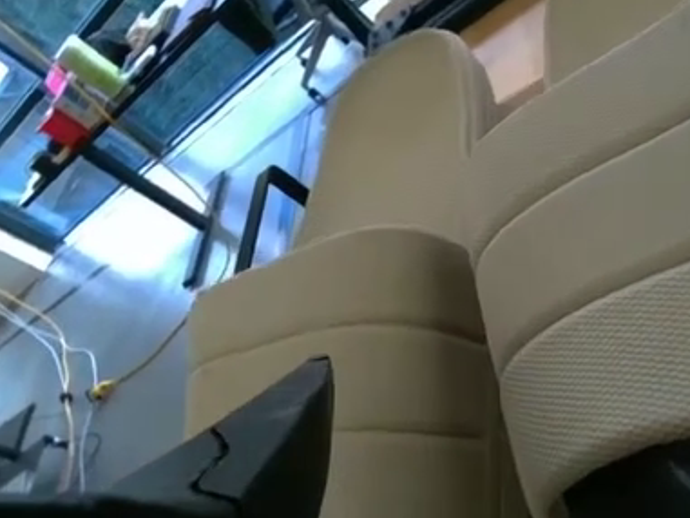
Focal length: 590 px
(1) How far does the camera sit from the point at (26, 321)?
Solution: 446.6 cm
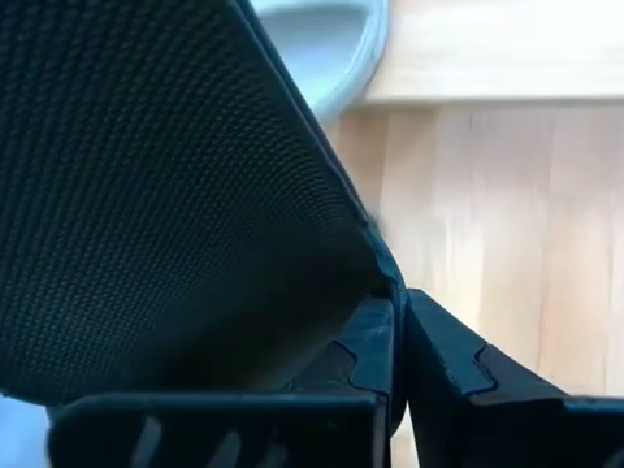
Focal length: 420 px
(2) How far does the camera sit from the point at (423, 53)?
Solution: 22.3 cm
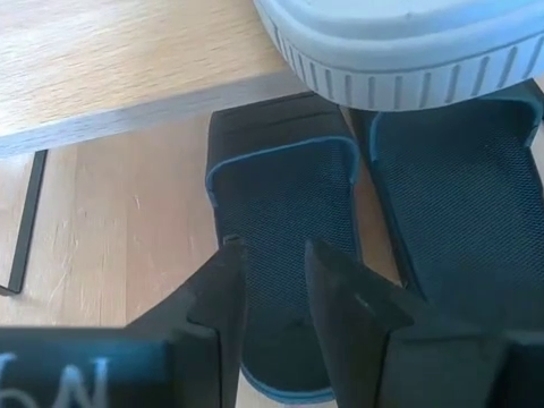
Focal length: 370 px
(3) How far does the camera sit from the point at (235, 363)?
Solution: 8.4 cm
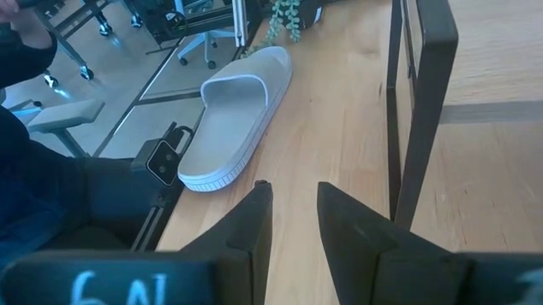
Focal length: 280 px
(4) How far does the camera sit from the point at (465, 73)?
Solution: 12.2 cm
